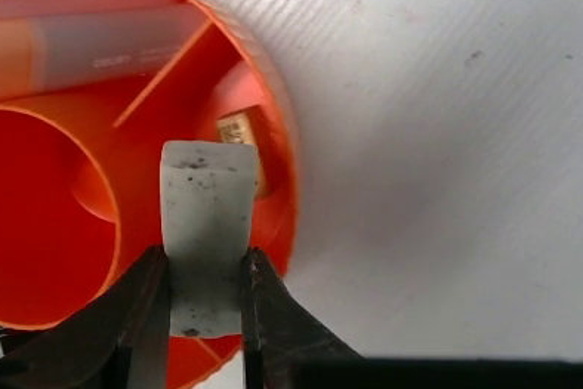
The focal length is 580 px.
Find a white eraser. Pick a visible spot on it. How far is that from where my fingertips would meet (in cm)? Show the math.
Where the fingertips would meet: at (207, 261), depth: about 14.9 cm
White eraser: at (207, 179), depth: about 12.3 cm
Forward = object depth - fingertip depth = 12.3 - 14.9 = -2.6 cm
Right of the fingertips: about 0.1 cm
Down from the fingertips: about -2.0 cm
Distance = sqrt(forward^2 + right^2 + down^2) = sqrt((-2.6)^2 + 0.1^2 + (-2.0)^2) = 3.3 cm
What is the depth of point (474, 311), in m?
0.261
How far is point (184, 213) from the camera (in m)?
0.127
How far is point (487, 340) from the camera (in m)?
0.263
